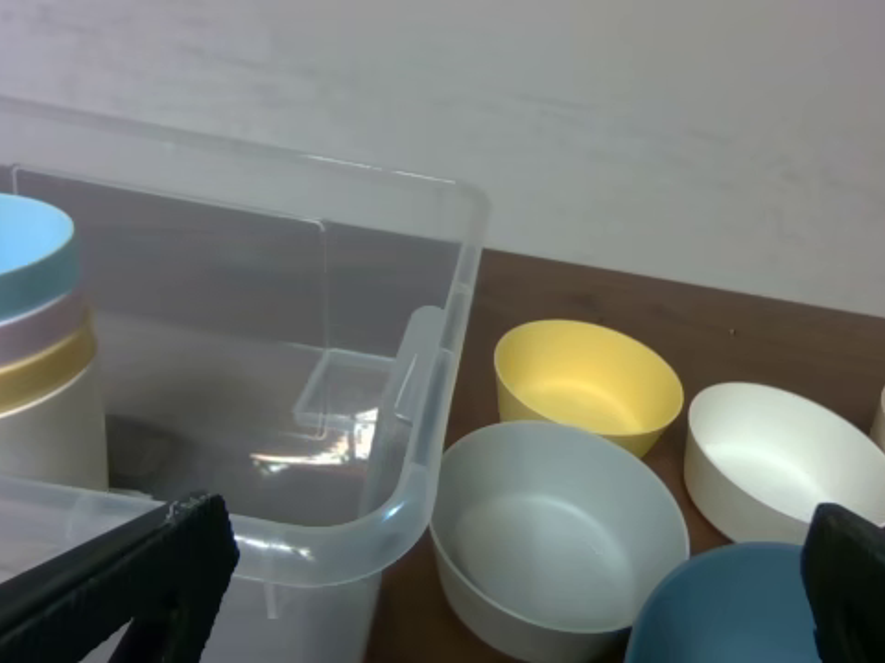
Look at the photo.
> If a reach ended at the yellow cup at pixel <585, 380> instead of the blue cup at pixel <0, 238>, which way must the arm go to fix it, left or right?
left
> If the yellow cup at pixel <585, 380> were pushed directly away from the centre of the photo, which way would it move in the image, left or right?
right
